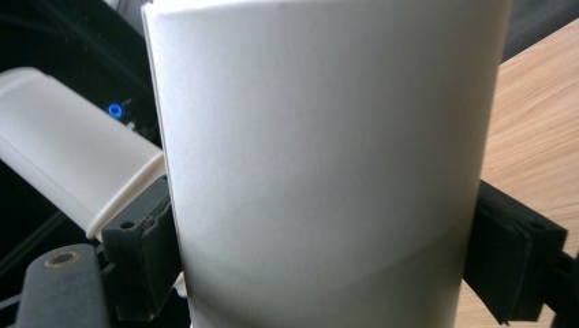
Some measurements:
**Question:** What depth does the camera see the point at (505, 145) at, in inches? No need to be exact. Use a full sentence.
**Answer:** The camera is separated from the point at (505, 145) by 11 inches.

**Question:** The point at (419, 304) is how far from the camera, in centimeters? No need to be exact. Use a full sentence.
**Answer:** The point at (419, 304) is at a depth of 6 centimeters.

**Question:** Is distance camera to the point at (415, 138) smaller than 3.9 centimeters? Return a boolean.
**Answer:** false

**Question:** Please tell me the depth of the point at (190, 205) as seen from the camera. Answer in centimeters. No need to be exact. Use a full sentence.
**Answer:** The camera sees the point at (190, 205) at a depth of 6 centimeters.

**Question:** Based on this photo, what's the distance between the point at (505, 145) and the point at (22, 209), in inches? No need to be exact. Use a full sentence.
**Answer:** distance from the point at (505, 145) to the point at (22, 209) is roughly 61 inches

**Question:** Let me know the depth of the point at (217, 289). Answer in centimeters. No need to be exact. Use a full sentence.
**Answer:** In camera coordinates, the point at (217, 289) has a depth of 7 centimeters.

